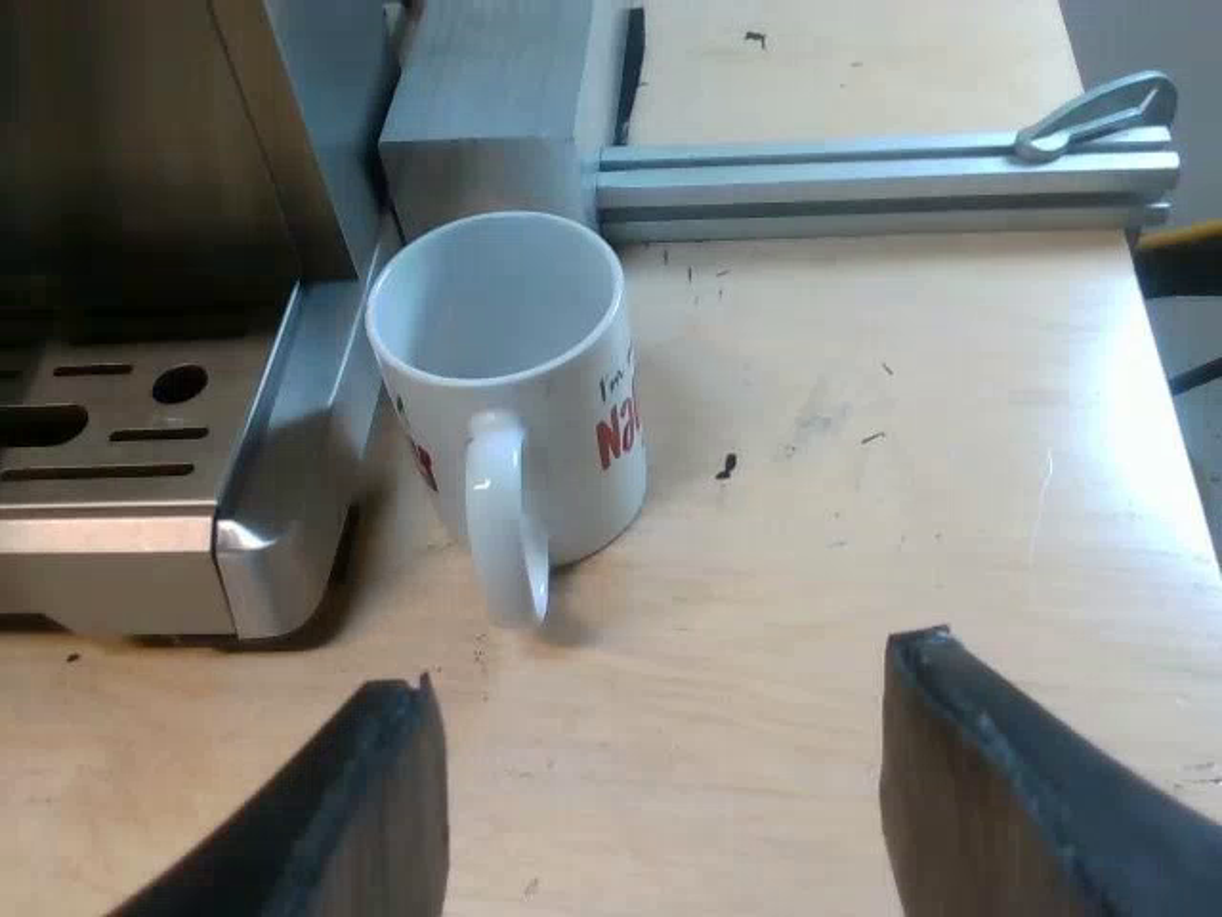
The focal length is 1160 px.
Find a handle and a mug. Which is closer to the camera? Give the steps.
Handle: pixel (506, 535), depth: about 33.3 cm
Mug: pixel (499, 314), depth: about 40.8 cm
Depths: 33.3 < 40.8
Closer: handle
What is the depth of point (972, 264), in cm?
49.0
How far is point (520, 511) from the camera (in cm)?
33.7
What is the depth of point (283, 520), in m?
0.370
